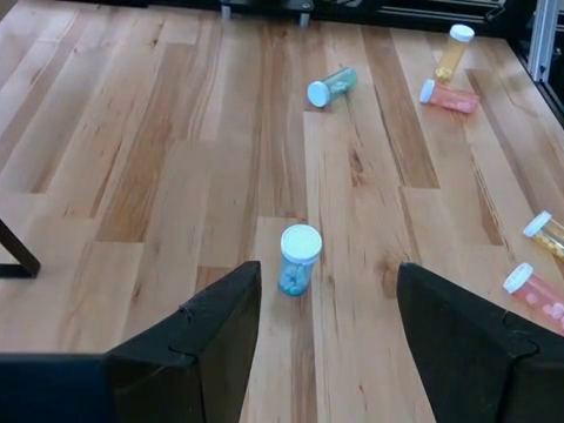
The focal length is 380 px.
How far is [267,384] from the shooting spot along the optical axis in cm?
24.5

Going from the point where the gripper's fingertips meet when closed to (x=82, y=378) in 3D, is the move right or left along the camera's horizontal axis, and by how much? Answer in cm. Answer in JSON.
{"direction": "left", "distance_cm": 3.4}

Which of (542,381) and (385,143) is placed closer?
(542,381)

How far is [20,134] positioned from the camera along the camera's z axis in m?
0.361

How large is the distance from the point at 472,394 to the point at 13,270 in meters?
0.311

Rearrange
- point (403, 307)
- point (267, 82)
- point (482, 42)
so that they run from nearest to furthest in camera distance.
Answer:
point (403, 307) → point (267, 82) → point (482, 42)

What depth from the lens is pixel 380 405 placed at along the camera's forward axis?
9.52 inches

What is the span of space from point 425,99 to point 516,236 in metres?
0.190

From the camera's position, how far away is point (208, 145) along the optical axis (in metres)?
0.370

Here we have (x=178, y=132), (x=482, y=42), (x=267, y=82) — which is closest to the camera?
(x=178, y=132)

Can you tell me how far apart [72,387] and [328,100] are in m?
0.409

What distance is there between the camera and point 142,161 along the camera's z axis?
13.83 inches

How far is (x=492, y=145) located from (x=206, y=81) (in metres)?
0.324

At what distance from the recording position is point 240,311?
3.06 inches

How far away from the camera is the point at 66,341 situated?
0.831 feet

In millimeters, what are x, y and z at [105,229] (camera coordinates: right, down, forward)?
(-139, 14, 306)

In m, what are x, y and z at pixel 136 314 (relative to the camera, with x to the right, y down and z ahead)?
(-0.100, 0.071, 0.267)

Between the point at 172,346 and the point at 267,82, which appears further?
the point at 267,82

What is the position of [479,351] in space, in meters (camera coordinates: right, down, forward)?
(0.036, 0.025, 0.067)

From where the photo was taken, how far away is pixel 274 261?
0.300 m

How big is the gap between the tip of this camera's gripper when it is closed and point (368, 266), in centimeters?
20.3

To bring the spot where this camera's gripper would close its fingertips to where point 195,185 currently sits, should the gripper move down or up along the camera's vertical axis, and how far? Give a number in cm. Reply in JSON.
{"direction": "up", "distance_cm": 4.3}

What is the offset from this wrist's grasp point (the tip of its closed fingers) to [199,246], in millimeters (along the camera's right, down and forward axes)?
(-81, 7, 194)

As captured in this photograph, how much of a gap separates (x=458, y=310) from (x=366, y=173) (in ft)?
0.983

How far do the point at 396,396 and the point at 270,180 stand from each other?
0.662 ft

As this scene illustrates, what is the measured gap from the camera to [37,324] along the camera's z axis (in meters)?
0.258

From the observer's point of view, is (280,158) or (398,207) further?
(280,158)
